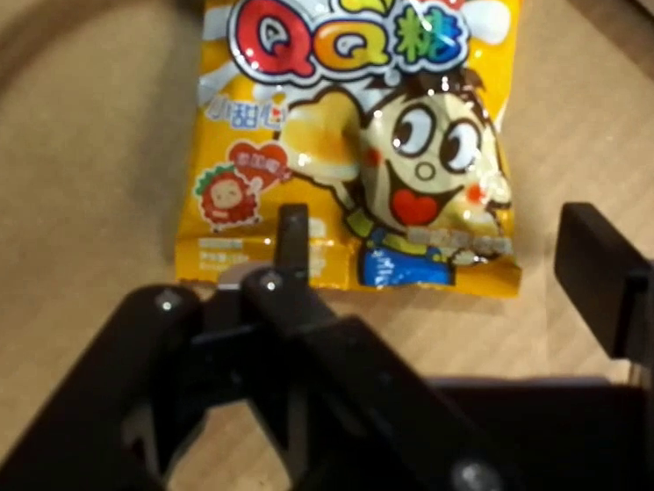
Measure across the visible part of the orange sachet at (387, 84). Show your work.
Actual size: about 7.8 cm
Opposite edges: (200, 72), (508, 93)
Size in the image = sqrt((508 - 200)^2 + (93 - 72)^2) = 309 px
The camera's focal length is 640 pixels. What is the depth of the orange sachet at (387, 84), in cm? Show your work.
Distance = focal length * actual size / size in the image = 640 * 7.8 / 309 = 16.2 cm
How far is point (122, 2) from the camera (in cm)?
17.7
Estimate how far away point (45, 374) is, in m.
0.17
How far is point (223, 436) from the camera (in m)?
0.17
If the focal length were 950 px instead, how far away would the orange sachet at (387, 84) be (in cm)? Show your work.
Distance = focal length * actual size / size in the image = 950 * 7.8 / 309 = 24.0 cm
